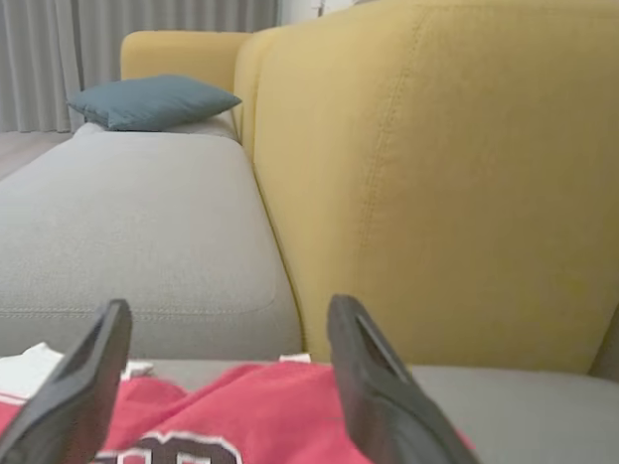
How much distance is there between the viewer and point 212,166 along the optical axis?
1108 millimetres

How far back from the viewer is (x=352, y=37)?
0.578 metres

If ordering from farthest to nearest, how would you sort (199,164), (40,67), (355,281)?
(40,67), (199,164), (355,281)

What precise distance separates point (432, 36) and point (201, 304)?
349mm

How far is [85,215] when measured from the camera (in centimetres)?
69.7

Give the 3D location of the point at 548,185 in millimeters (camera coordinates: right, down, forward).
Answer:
(209, -40, 479)

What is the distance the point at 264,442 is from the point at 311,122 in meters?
0.478

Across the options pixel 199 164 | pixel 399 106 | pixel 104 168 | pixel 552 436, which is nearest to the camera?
pixel 552 436

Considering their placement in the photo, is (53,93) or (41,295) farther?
(53,93)

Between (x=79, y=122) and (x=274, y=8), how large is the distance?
1.574m

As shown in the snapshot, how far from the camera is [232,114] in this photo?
203.9 cm

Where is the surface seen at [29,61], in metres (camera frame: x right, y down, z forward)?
(-1.930, -1.200, 3.204)

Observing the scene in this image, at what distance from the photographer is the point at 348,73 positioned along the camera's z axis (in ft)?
1.741

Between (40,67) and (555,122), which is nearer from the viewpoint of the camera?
(555,122)

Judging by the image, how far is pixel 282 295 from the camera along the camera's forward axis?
61.8cm

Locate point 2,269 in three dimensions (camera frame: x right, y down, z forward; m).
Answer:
(-0.370, 0.043, 0.538)

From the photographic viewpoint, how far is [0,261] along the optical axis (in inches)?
21.58

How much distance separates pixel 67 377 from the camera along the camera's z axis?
0.080 meters

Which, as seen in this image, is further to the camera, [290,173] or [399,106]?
[290,173]

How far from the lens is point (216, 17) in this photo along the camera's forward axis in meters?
3.392

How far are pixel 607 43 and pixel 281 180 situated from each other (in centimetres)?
50.3

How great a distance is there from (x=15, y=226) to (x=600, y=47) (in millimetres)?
695

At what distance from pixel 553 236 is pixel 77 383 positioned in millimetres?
497
